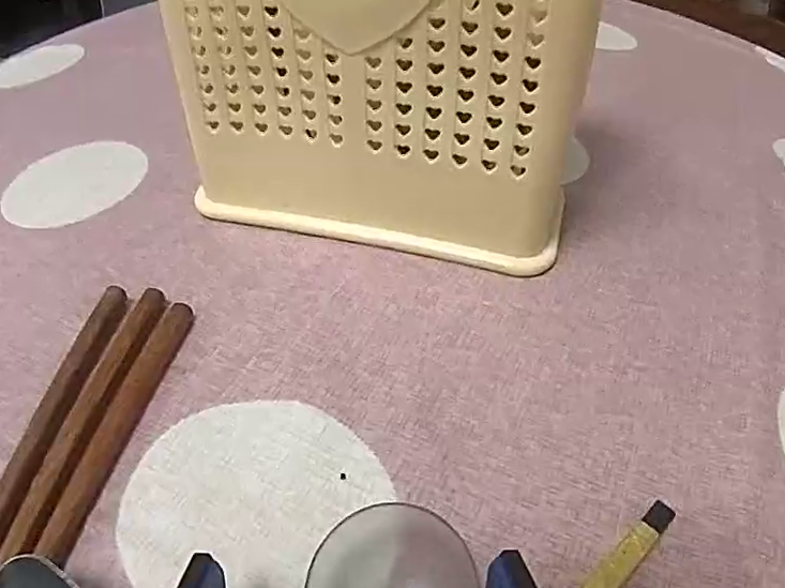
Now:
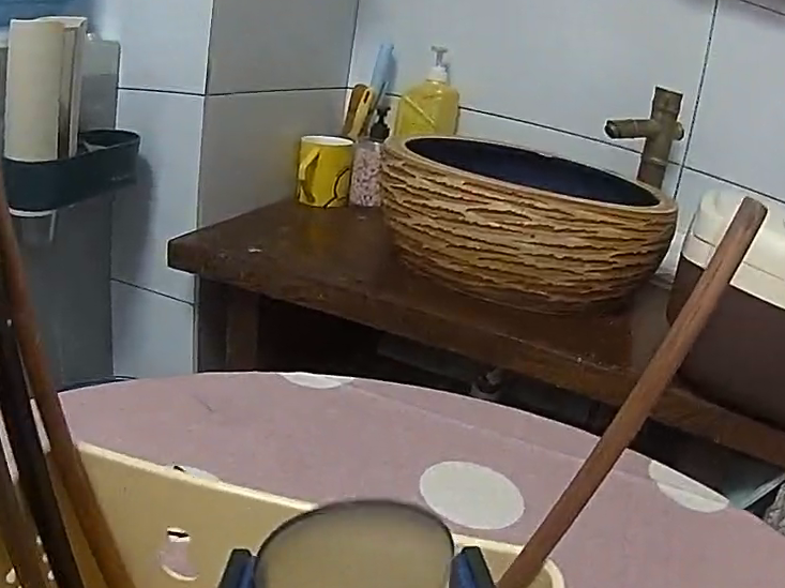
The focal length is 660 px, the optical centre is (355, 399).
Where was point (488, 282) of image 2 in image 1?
out of view
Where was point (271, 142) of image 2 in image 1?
out of view
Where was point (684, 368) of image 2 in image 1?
out of view
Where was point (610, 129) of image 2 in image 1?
out of view
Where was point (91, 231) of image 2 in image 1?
out of view
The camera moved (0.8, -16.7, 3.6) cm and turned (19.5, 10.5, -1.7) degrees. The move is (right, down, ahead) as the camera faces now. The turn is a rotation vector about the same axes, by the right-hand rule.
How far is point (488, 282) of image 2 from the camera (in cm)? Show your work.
In image 1: out of view, so can't triangulate
Depth by eye ≈ 70.9 cm
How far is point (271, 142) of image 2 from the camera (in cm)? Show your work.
In image 1: out of view, so can't triangulate
Depth by eye ≈ 94.9 cm
